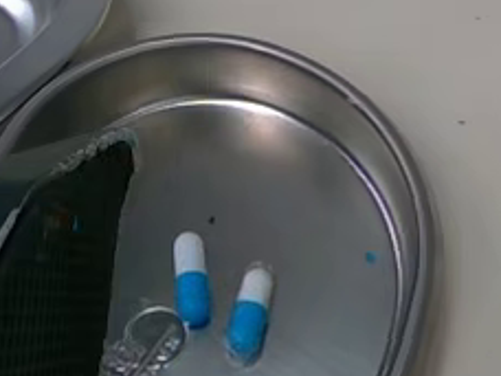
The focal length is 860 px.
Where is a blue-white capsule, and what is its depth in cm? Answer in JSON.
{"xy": [249, 322], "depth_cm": 19.2}
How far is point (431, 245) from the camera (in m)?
0.190
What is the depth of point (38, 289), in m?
0.072
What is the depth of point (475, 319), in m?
0.198
